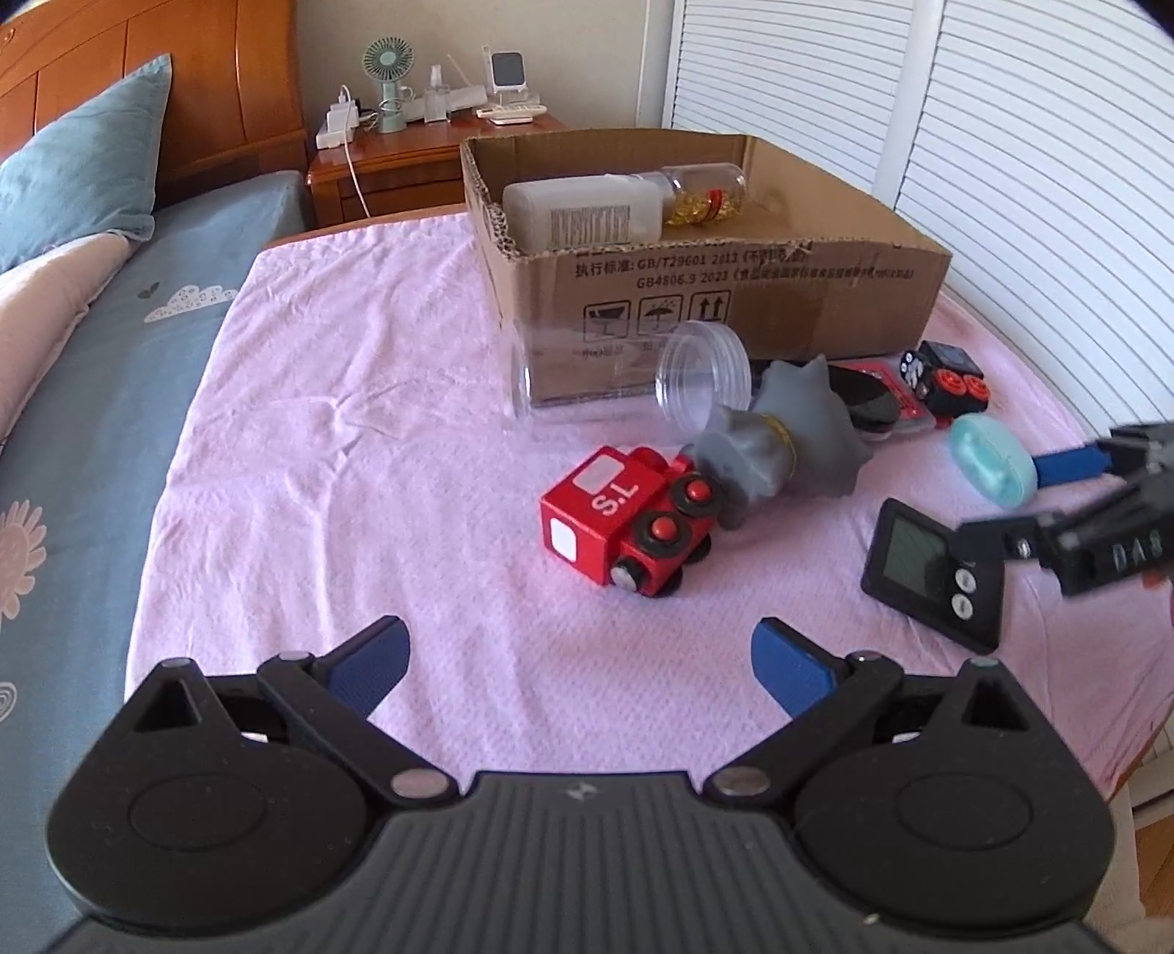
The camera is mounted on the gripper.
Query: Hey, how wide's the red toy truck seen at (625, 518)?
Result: The red toy truck seen at (625, 518): about 5.9 cm.
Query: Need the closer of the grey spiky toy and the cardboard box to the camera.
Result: The grey spiky toy.
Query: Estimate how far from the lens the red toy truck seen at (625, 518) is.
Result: Close to 17.6 cm.
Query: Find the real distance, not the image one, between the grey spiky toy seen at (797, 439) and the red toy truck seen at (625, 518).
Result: Just about 7.4 cm.
